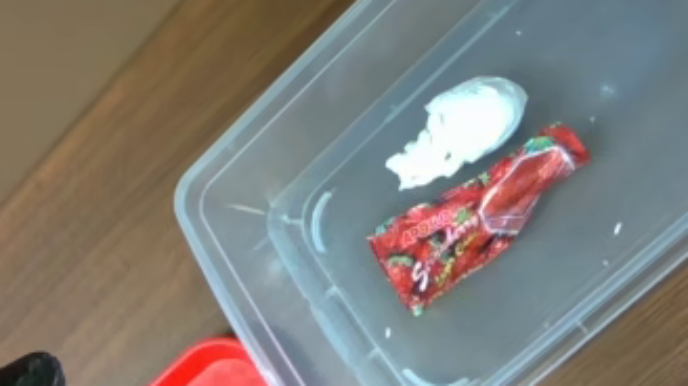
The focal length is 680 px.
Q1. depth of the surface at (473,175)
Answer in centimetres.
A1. Somewhere near 40.5 centimetres.

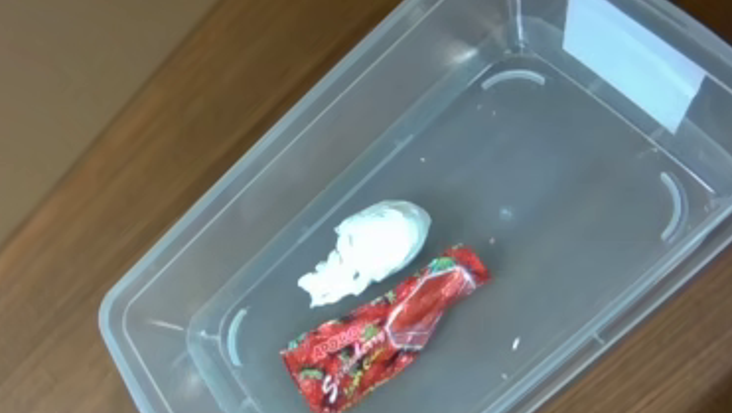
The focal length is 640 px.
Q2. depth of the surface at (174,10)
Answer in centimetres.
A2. Somewhere near 49.8 centimetres.

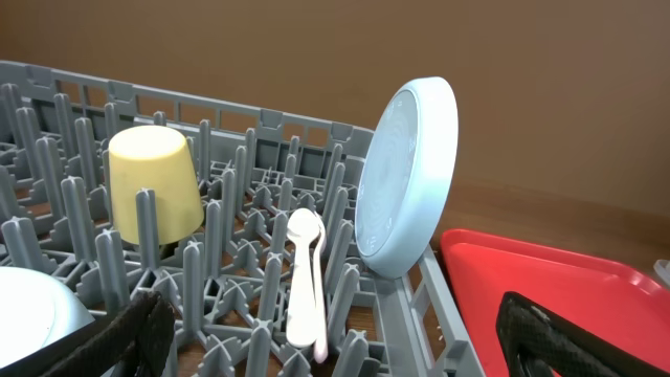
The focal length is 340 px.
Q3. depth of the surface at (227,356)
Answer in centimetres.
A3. Somewhere near 21.7 centimetres.

